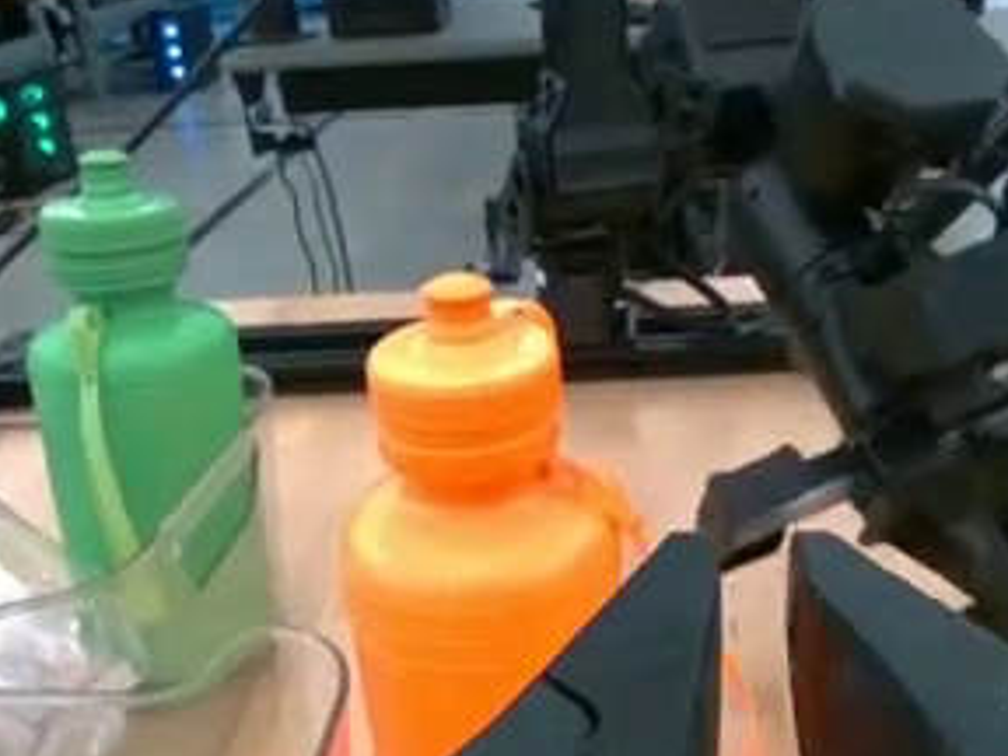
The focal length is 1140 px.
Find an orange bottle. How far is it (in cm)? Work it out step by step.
Position in the image: (484, 537)
Opposite edges: (340, 553), (623, 501)
Span in pixels = sqrt((623 - 340)^2 + (553 - 501)^2) = 288 px
Real span ≈ 7.3 cm
Depth = focal length * real span / span in pixels = 1140 * 7.3 / 288 = 28.9 cm
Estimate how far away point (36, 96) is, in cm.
435.2
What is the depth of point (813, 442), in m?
0.603
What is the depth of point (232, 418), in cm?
41.8
